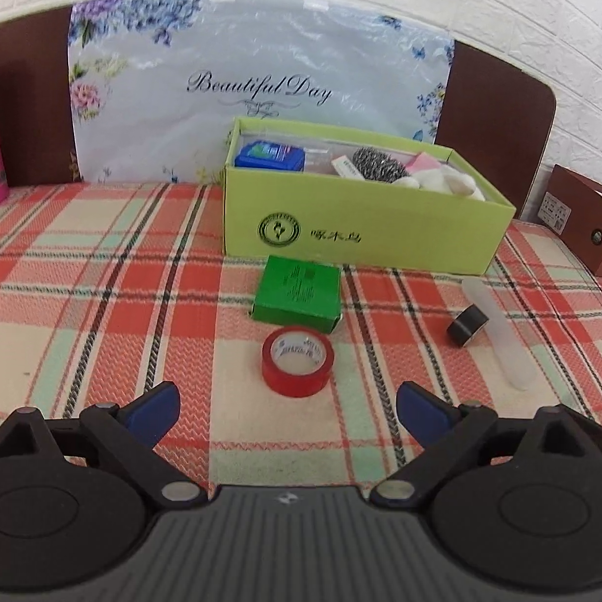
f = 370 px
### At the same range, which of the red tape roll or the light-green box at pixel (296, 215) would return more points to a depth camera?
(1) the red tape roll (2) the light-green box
(2)

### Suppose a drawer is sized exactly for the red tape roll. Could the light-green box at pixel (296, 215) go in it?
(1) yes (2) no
(2)

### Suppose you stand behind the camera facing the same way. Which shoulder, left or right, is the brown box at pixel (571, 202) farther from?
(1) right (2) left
(2)

